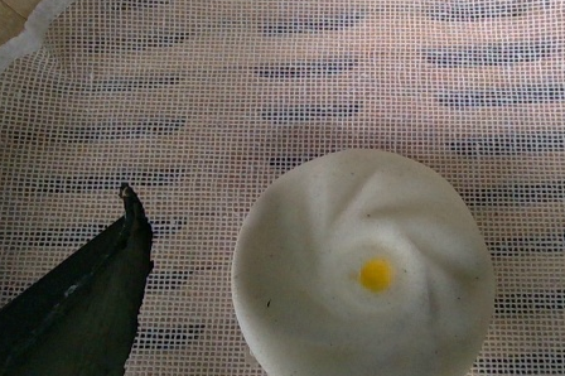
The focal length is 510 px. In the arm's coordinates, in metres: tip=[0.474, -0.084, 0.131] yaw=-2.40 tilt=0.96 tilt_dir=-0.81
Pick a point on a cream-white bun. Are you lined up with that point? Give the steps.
Cream-white bun: at (365, 282)
Where the gripper would land if lowered vertically: (353, 226)
Gap right in the picture: about 0.001 m
Gap up in the picture: about -0.012 m
Picture right, in the arm's axes = (cos(yaw), sin(yaw)) = (cos(-2.40), sin(-2.40)) = (-0.737, -0.675)
Picture up, in the arm's axes = (-sin(yaw), cos(yaw)) = (0.675, -0.737)
Move = gap right * picture right + gap up * picture up = 0.001 * (-0.737, -0.675) + (-0.012) * (0.675, -0.737) = (-0.009, 0.008) m
Target = tip + move = (0.474, -0.084) + (-0.009, 0.008) = (0.465, -0.076) m
Distance to move = sqrt((-0.009)^2 + 0.008^2) = 0.012 m
Lined up (within 0.02 m)? 0.012 < 0.02, so yes
